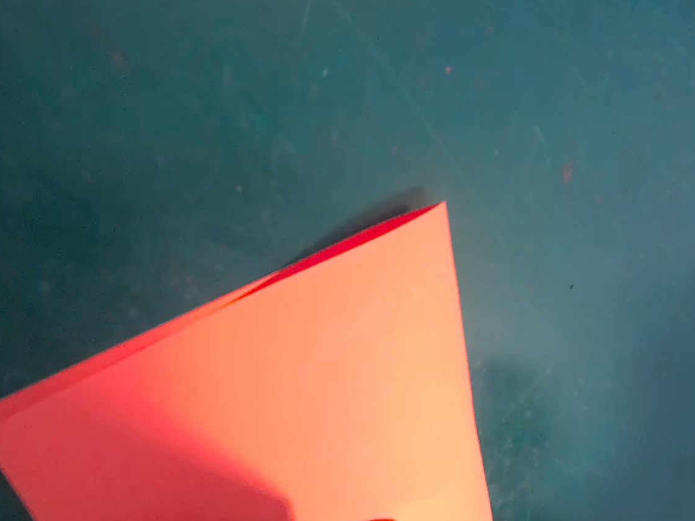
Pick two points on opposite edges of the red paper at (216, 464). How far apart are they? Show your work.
Physical size ≈ 11.0 cm
Edge pixels: (18, 494), (475, 425)
Size in pixels = √((475 - 18)² + (494 - 425)²) = 462 px
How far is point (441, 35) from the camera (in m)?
0.093
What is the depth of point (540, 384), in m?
0.133
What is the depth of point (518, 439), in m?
0.133
